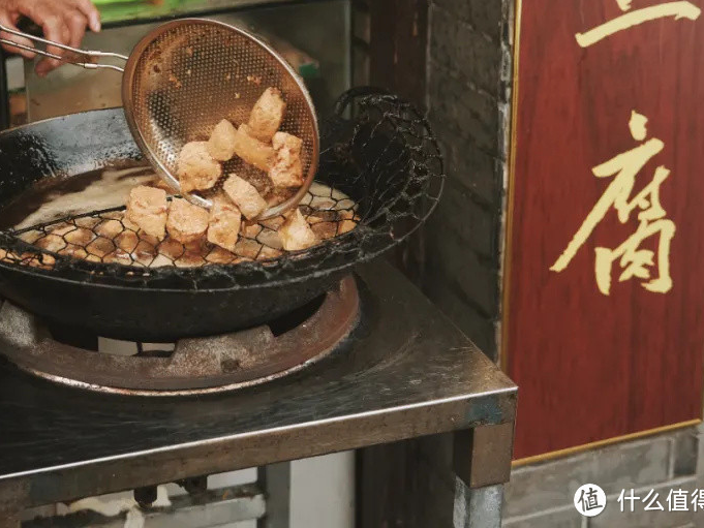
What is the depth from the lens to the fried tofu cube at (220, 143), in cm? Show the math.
Edge pixels: (223, 119), (219, 162)
Real size parallel to the image plane ≈ 6.1 cm
Apparent size = √((223 − 219)² + (162 − 119)²) = 43 px
Focal length ≈ 1330 px
Distance from the camera = focal length × real size / apparent size = 1330 × 6.1 / 43 = 188.7 cm
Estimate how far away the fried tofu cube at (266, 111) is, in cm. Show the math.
Edge pixels: (279, 90), (255, 138)
Real size parallel to the image plane ≈ 7.1 cm
Apparent size = √((279 − 255)² + (138 − 90)²) = 54 px
Distance from the camera = focal length × real size / apparent size = 1330 × 7.1 / 54 = 174.9 cm
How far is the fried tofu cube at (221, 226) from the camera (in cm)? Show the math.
Edge pixels: (225, 197), (213, 244)
Real size parallel to the image plane ≈ 6.3 cm
Apparent size = √((225 − 213)² + (244 − 197)²) = 49 px
Distance from the camera = focal length × real size / apparent size = 1330 × 6.3 / 49 = 171.0 cm
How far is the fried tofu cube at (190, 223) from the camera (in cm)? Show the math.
Edge pixels: (184, 199), (184, 244)
Real size parallel to the image plane ≈ 5.9 cm
Apparent size = 244 − 199 = 45 px
Distance from the camera = focal length × real size / apparent size = 1330 × 5.9 / 45 = 174.4 cm
